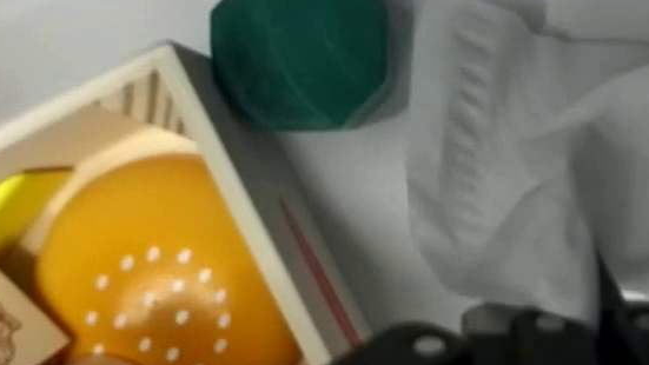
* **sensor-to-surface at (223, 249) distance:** 20 cm
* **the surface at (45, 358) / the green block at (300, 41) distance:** 9 cm
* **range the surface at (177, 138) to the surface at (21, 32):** 5 cm
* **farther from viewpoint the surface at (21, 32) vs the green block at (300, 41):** the surface at (21, 32)
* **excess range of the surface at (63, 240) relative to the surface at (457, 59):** 3 cm
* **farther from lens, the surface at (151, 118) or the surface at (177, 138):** the surface at (177, 138)
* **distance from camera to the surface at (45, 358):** 20 cm
